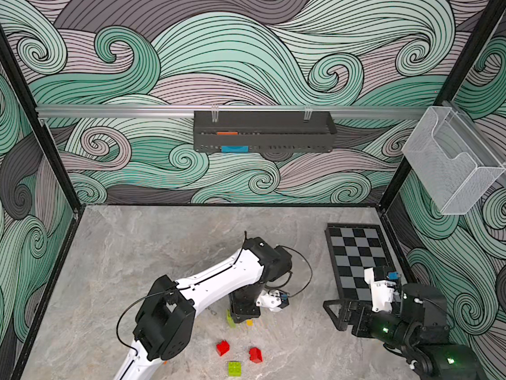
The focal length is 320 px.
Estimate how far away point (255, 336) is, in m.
0.915
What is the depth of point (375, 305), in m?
0.639
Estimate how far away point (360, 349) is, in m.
0.885
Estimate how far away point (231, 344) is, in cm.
89.6
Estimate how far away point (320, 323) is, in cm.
93.6
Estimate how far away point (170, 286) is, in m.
0.556
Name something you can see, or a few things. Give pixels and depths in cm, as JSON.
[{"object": "red brick", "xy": [256, 355], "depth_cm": 84.2}, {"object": "checkerboard mat", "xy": [354, 248], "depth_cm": 106.0}]
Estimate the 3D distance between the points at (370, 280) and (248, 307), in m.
0.276
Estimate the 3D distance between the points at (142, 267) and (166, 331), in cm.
54.4
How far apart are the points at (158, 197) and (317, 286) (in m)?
0.658
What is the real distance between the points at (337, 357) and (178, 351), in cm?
50.2
